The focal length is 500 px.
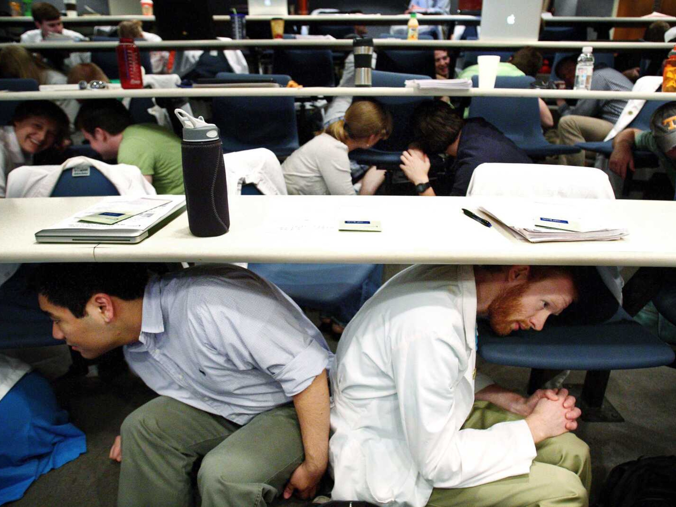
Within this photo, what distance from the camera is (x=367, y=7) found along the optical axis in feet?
21.2

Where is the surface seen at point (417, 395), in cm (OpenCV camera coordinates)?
(16, 28, 98)

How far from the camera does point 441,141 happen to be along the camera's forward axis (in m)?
2.52

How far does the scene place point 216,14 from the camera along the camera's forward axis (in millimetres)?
5936

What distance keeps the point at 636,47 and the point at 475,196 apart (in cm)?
266

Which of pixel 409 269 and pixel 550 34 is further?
pixel 550 34

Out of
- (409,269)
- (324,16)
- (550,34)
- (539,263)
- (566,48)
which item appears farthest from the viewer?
(550,34)

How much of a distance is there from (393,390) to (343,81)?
285 cm

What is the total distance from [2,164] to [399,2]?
5.55 meters

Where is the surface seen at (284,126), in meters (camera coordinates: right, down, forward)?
(-0.33, -0.79, 3.09)

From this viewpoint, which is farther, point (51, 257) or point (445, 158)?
point (445, 158)

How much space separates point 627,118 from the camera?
3.18 m

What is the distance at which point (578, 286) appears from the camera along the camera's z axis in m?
1.25

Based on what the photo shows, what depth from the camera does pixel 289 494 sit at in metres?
1.22

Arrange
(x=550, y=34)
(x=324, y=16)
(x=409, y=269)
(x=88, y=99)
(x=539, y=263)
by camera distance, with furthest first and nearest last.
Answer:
(x=550, y=34) > (x=324, y=16) > (x=88, y=99) > (x=409, y=269) > (x=539, y=263)

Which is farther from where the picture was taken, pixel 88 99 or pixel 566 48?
pixel 566 48

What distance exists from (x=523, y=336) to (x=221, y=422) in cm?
83

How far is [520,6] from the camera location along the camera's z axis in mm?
3093

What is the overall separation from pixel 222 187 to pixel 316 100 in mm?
3091

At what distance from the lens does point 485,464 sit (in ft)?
3.50

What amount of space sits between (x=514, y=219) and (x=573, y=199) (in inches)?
16.1

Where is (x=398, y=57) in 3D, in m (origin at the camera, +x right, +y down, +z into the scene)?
(0.44, -1.41, 3.57)

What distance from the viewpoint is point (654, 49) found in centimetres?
335
